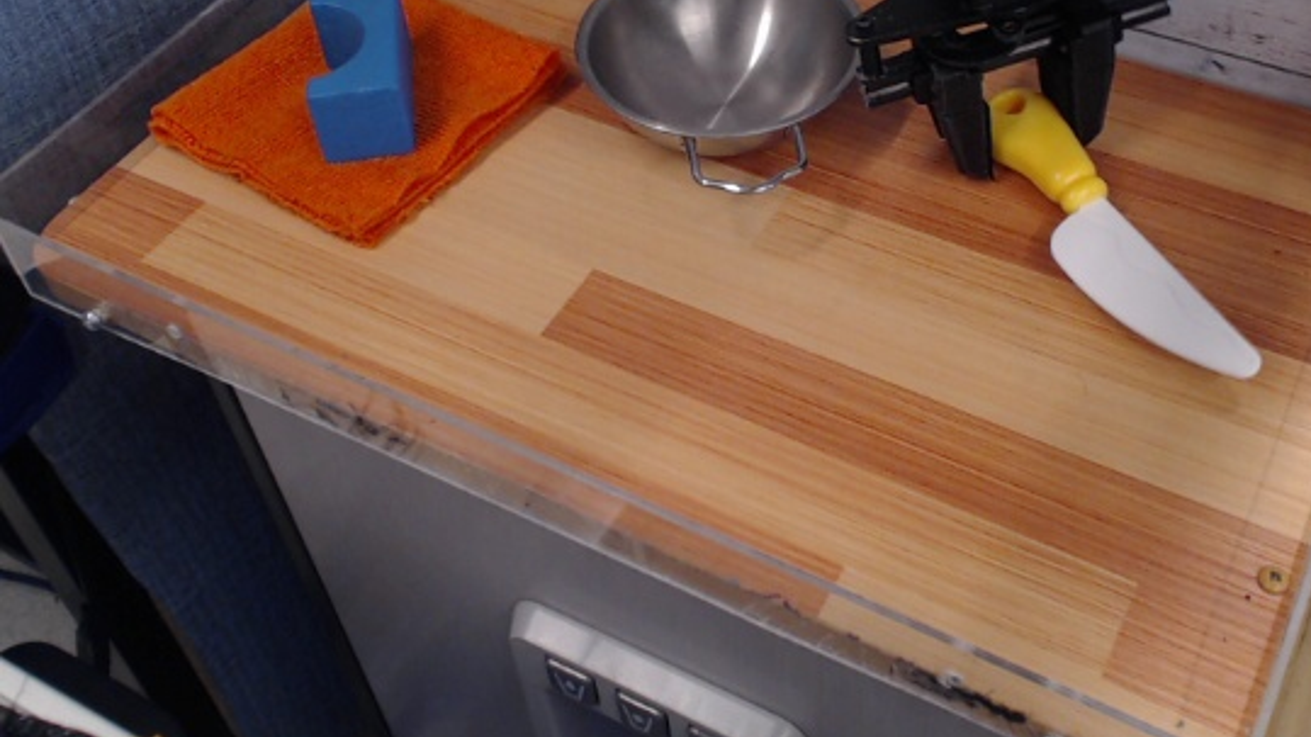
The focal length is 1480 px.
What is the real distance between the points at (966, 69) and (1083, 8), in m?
0.04
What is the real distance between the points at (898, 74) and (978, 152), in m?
0.04
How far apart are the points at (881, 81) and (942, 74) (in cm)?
1.9
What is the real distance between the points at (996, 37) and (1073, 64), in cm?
2.8
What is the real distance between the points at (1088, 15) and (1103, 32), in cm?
0.7
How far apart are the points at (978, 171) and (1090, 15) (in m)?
0.06
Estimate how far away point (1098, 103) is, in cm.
47.8
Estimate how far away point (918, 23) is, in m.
0.45
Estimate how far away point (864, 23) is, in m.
0.45
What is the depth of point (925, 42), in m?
0.46
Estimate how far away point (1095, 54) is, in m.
0.46
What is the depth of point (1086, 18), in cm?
45.8
